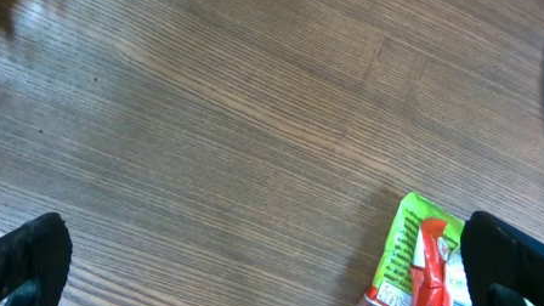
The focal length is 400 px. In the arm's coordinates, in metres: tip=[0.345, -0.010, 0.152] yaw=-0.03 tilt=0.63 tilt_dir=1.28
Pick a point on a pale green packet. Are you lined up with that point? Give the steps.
Pale green packet: at (392, 281)
Spot straight below the gripper: (221, 184)
Offset right in the picture ≈ 0.109 m
Offset up in the picture ≈ -0.060 m
Picture right, in the arm's axes = (cos(yaw), sin(yaw)) = (cos(-0.03), sin(-0.03)) = (1.000, -0.030)
Picture up, in the arm's axes = (-sin(yaw), cos(yaw)) = (0.030, 1.000)
Move = offset right * picture right + offset up * picture up = 0.109 * (1.000, -0.030) + (-0.060) * (0.030, 1.000) = (0.107, -0.063) m
New position = tip + move = (0.345, -0.010) + (0.107, -0.063) = (0.452, -0.073) m
Distance to move = sqrt(0.107^2 + (-0.063)^2) = 0.124 m
Lined up (within 0.02 m)? 0.124 >= 0.02, so no
